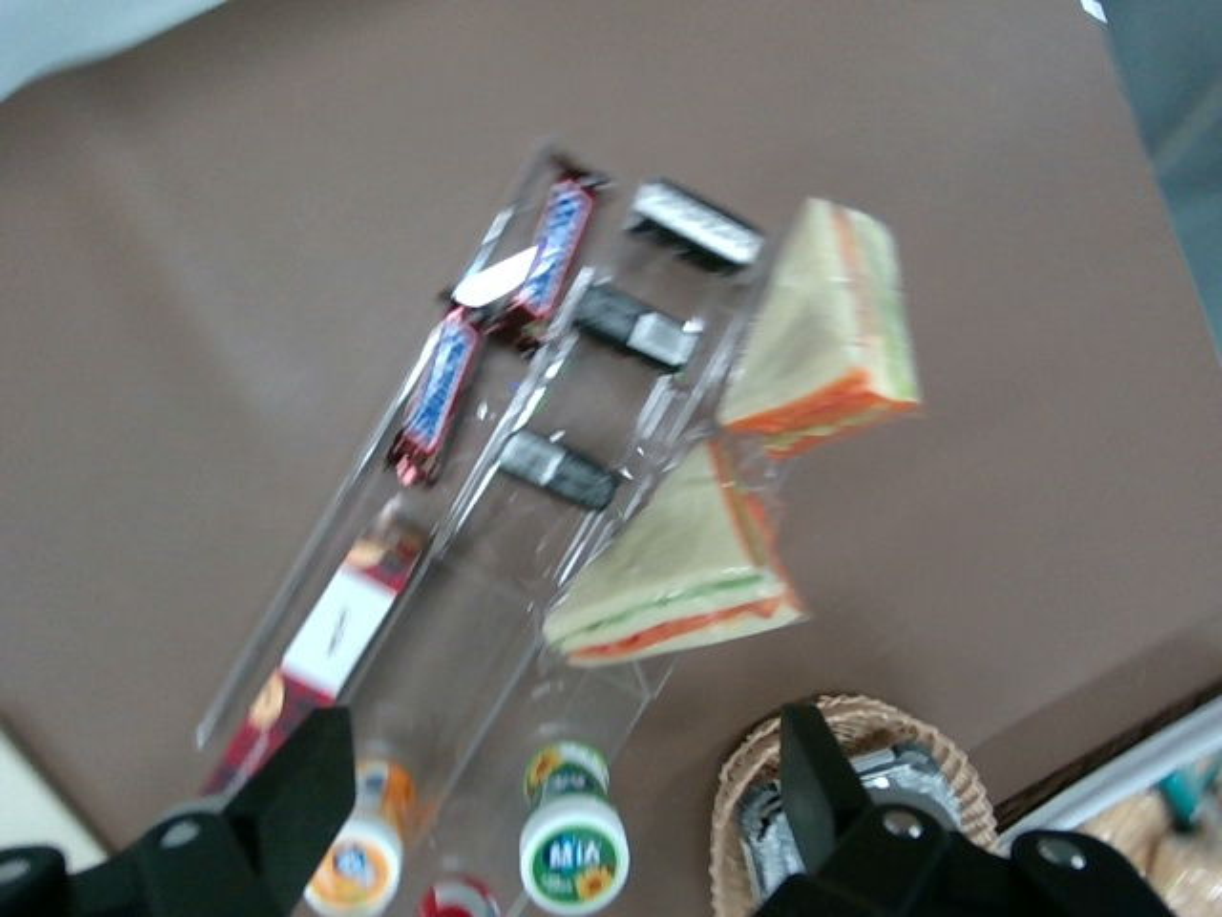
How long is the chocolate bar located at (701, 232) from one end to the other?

About 7.9 cm

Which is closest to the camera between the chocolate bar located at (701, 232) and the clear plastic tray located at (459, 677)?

The chocolate bar

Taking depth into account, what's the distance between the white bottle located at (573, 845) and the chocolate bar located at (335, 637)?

About 20.0 cm

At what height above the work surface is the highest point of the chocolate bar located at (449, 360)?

About 4.6 cm

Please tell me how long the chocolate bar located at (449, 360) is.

About 12.6 cm

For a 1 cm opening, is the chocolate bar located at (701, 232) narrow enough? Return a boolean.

False

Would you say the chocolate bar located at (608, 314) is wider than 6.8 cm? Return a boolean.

False

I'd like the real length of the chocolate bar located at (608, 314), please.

About 7.2 cm

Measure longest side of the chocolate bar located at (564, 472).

About 7.0 cm

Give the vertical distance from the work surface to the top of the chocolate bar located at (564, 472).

About 14.0 cm

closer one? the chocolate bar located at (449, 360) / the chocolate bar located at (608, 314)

The chocolate bar located at (608, 314)

